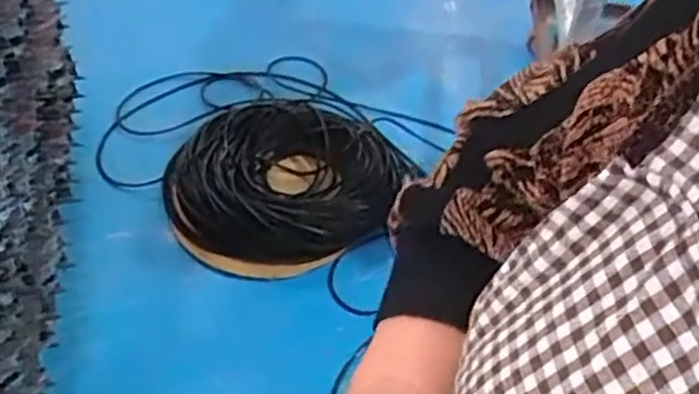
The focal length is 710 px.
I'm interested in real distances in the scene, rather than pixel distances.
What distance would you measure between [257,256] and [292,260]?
0.256 ft

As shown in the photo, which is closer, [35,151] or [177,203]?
[35,151]

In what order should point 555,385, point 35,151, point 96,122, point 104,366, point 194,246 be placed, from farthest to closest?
1. point 96,122
2. point 194,246
3. point 104,366
4. point 35,151
5. point 555,385

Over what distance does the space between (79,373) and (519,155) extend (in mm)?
1186

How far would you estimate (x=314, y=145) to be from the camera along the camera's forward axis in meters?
1.805

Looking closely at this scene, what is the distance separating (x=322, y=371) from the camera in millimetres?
1410

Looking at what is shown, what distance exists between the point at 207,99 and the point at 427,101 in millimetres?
615

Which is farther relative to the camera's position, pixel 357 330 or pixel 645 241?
pixel 357 330

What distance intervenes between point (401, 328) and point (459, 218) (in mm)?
66

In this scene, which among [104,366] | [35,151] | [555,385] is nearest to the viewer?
[555,385]

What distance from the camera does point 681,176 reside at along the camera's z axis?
23.7 centimetres

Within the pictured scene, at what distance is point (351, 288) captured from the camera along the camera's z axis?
61.87 inches

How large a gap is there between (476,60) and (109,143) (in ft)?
3.544

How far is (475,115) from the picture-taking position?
0.401 metres

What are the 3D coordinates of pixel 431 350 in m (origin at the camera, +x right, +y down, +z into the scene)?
(0.038, 0.072, 0.329)

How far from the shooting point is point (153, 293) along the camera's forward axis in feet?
4.997

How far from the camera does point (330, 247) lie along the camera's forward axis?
1.615 m

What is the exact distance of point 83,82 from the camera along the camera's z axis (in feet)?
5.591

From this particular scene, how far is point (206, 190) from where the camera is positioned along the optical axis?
5.436ft

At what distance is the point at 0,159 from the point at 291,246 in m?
0.739

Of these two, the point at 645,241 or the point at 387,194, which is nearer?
the point at 645,241

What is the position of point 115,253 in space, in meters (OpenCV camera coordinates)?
(-0.526, 0.128, 1.589)

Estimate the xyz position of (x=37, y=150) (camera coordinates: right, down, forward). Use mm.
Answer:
(-547, -81, 1239)
